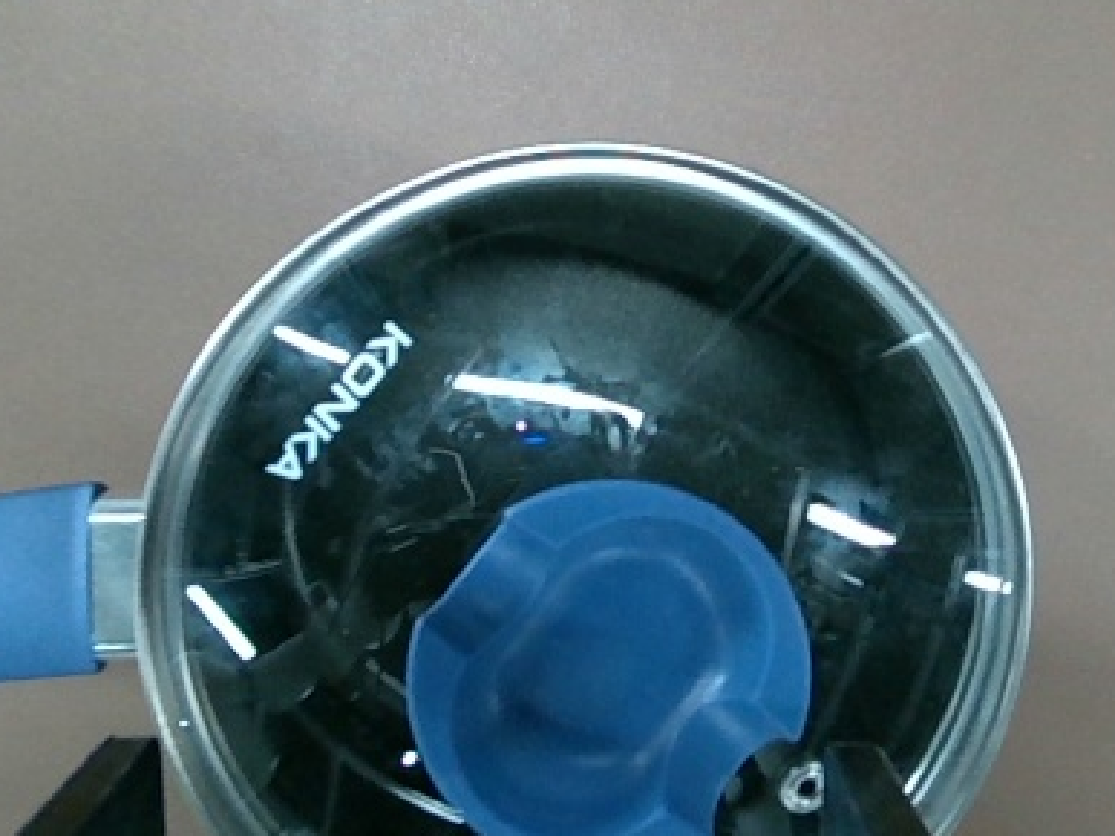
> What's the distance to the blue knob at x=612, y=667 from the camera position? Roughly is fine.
17 cm.
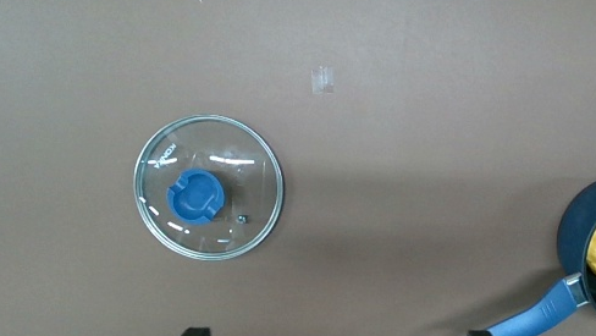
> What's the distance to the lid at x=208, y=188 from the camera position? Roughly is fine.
50 cm.
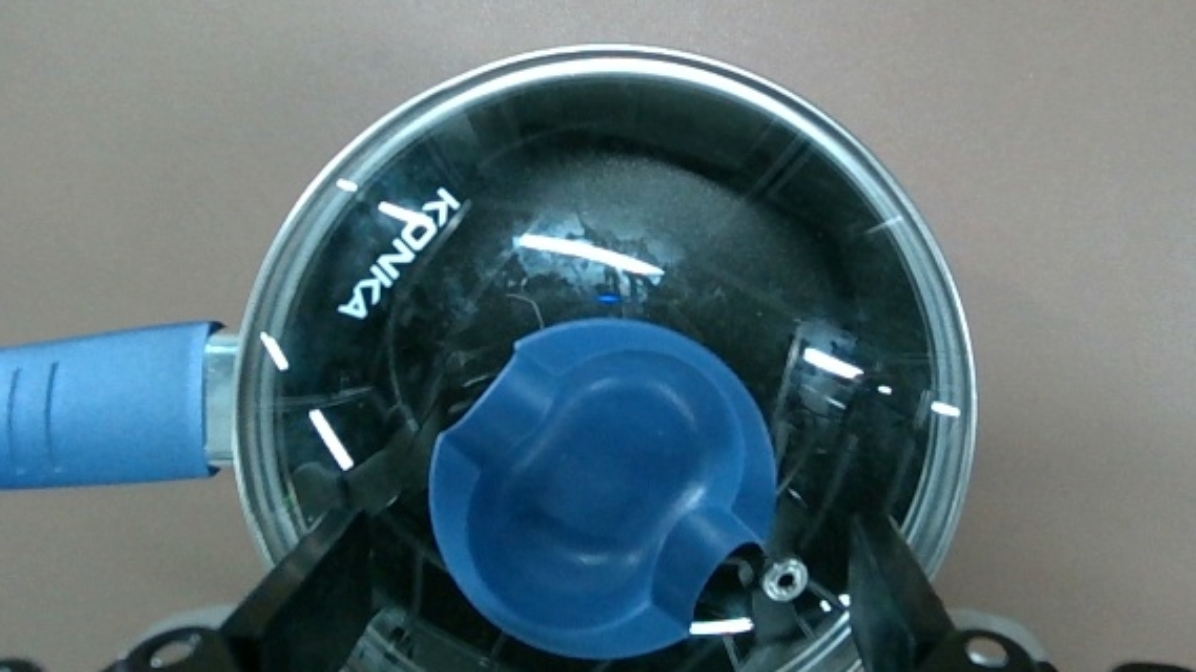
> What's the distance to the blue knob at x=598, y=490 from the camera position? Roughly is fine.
15 cm.
